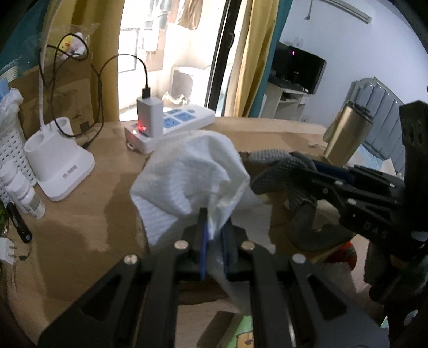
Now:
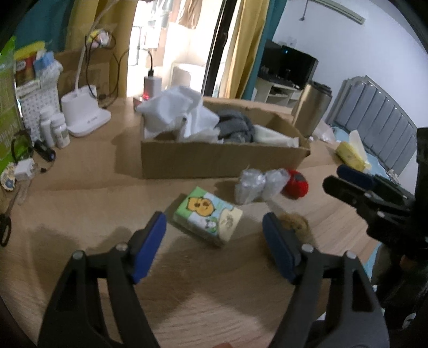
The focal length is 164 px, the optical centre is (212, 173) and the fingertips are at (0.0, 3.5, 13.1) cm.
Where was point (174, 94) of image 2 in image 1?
[192, 154]
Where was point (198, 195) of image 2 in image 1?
[249, 328]
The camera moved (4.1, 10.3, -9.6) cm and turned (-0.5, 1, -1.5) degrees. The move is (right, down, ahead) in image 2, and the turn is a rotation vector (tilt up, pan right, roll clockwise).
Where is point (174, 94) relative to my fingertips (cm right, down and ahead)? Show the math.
Match in image 1: (192, 154)
Lens distortion: too large to triangulate
Depth by eye ≈ 20.5 cm
Right of the camera ≈ -5.4 cm
Down from the camera ≈ -11.0 cm
From the fingertips = (right, down, depth) − fingertips = (-5.4, -11.0, 20.5) − (0.0, 3.5, 13.1) = (-5.4, -14.5, 7.4) cm
Would closing now pinch that exact spot? no
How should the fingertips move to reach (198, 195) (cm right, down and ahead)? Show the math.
Match in image 1: (249, 328)
Lens distortion: too large to triangulate
Depth by eye ≈ 18.5 cm
Right of the camera = (x − centre x) × depth / focal length = (198 − 212) × 18.5 / 164 = -1.6 cm
Down from the camera = (y − centre y) × depth / focal length = (195 − 173) × 18.5 / 164 = 2.5 cm
From the fingertips = (right, down, depth) − fingertips = (-1.6, 2.5, 18.5) − (0.0, 3.5, 13.1) = (-1.6, -1.0, 5.4) cm
Would closing now pinch that exact spot? no
